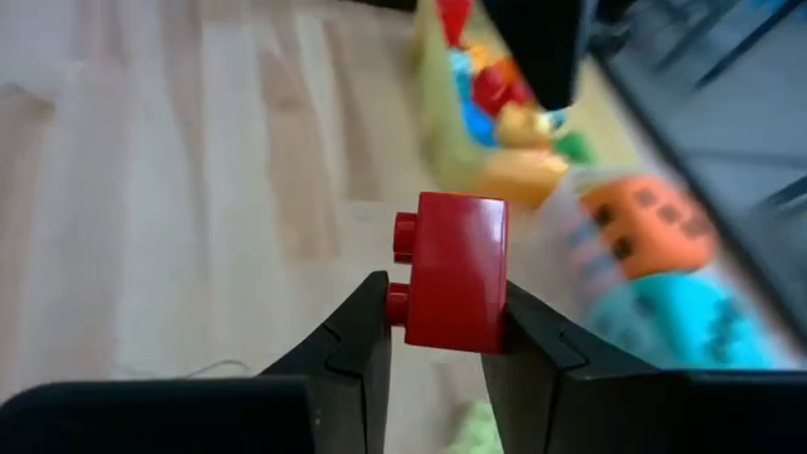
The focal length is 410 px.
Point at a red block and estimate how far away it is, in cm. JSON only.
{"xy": [447, 308], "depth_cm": 8.2}
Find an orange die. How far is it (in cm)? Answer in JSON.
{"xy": [657, 232], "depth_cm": 28.9}
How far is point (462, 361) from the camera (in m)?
0.277
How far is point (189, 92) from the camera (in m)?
0.321
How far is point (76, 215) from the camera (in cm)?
24.1
